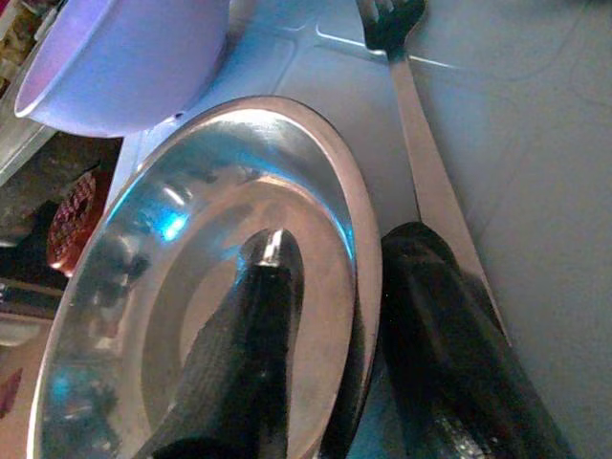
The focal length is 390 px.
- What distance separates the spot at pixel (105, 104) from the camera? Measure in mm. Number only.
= 174
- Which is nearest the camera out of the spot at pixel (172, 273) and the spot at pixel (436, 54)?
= spot at pixel (436, 54)
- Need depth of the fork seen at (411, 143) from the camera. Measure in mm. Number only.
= 111
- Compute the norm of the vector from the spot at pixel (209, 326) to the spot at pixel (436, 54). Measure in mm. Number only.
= 106
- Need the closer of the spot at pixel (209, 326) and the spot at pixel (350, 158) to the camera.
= spot at pixel (209, 326)
